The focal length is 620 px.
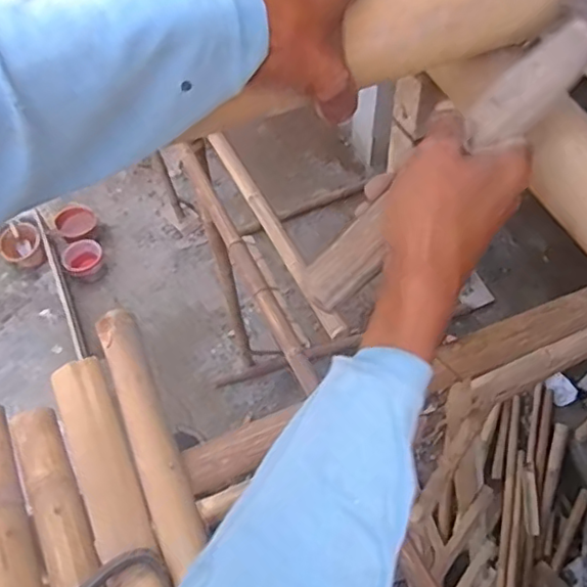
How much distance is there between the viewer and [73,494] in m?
0.771

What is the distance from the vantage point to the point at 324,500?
31.2cm

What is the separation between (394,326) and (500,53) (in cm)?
22.3

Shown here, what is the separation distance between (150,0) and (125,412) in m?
0.630

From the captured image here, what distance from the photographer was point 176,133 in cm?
33.7

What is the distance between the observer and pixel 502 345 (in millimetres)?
891

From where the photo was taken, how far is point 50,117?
0.947 feet

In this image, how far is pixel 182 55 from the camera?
0.985ft

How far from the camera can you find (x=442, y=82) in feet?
1.390

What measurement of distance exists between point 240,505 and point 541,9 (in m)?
0.360

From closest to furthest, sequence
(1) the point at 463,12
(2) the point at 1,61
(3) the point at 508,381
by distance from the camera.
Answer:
(2) the point at 1,61 → (1) the point at 463,12 → (3) the point at 508,381

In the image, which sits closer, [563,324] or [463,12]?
[463,12]

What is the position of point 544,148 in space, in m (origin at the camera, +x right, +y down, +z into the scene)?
(0.161, -0.092, 0.389)

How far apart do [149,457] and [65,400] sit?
0.460 ft

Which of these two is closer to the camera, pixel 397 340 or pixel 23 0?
pixel 23 0

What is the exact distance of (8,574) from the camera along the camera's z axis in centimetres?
72.3

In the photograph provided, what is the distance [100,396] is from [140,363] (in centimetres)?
6.6

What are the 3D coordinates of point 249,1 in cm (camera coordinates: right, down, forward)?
(-2.0, -13.9, 30.2)

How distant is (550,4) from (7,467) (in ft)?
2.521

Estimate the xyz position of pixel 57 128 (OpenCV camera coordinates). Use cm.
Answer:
(-10.8, -7.6, 29.5)

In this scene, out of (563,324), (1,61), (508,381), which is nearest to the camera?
(1,61)

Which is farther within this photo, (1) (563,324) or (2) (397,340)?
(1) (563,324)

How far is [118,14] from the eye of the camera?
0.278 metres
